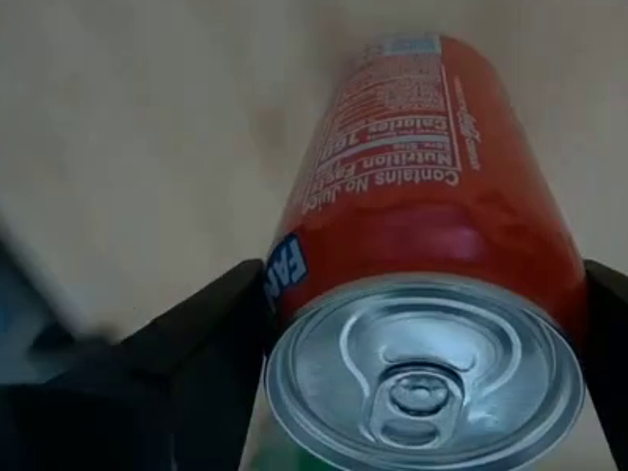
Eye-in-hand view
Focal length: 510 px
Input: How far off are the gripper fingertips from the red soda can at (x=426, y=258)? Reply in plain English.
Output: Around 3.8cm to the red soda can at (x=426, y=258).
